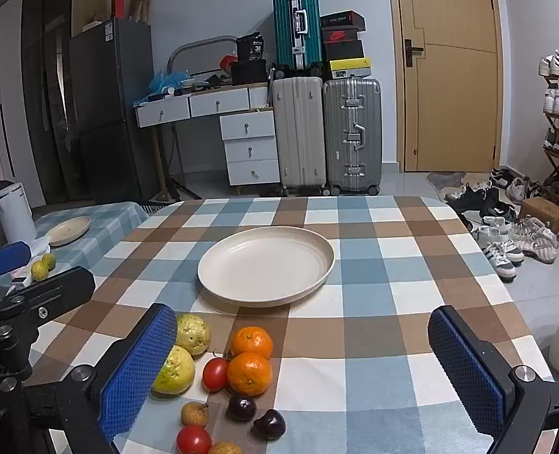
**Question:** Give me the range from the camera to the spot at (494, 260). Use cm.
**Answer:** 106.3 cm from the camera.

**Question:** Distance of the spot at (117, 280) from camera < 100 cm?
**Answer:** yes

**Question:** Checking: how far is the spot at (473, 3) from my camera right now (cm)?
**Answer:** Roughly 181.1 cm.

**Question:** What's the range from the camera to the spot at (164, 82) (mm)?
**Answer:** About 2157 mm from the camera.

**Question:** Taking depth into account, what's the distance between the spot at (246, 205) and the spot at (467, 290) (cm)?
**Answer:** Roughly 52.5 cm.

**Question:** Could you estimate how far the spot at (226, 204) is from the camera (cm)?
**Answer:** Roughly 75.9 cm from the viewpoint.

